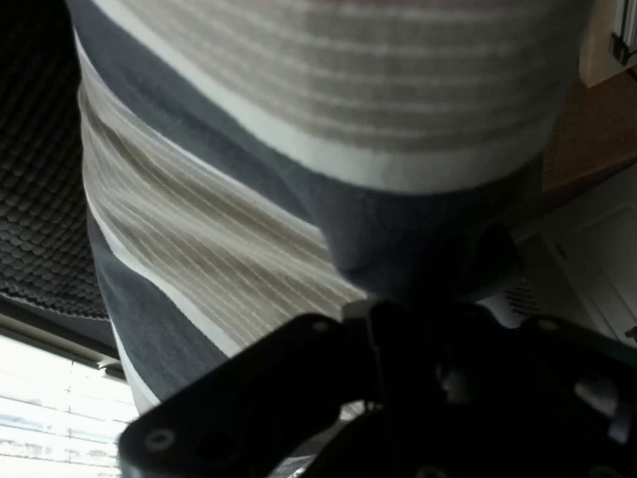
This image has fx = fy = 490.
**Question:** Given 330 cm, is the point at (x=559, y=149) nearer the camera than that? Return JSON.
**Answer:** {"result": true}

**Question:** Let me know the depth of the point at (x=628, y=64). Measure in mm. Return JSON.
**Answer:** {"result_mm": 722}

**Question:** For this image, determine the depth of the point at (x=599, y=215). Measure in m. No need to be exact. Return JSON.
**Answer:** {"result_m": 2.43}

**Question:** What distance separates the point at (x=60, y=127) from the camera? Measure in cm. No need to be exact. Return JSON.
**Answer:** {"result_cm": 37}

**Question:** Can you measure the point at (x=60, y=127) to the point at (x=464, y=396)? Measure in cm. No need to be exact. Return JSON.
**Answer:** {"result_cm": 36}

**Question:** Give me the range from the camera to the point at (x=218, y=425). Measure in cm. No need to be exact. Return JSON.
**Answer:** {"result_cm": 9}

